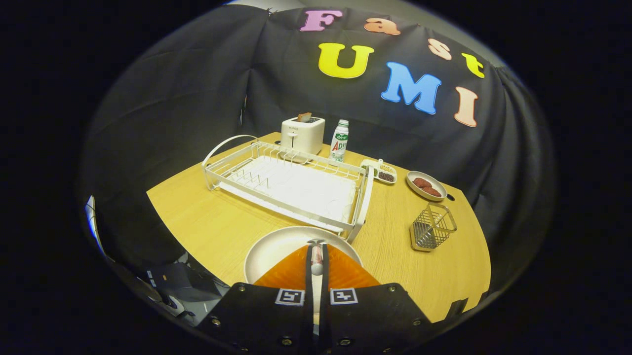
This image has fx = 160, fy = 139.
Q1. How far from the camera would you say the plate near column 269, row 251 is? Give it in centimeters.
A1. About 25.2 cm.

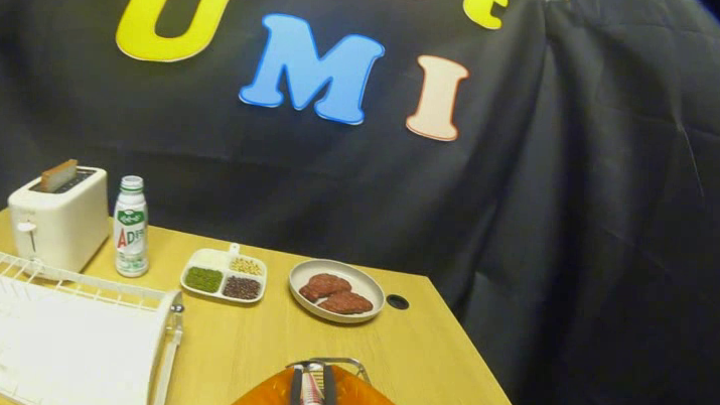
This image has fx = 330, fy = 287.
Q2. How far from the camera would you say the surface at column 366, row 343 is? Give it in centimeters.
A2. About 50.4 cm.

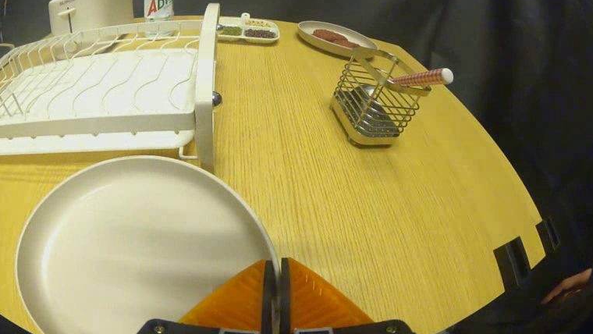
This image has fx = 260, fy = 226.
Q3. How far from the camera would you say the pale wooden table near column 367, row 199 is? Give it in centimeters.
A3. About 24.2 cm.

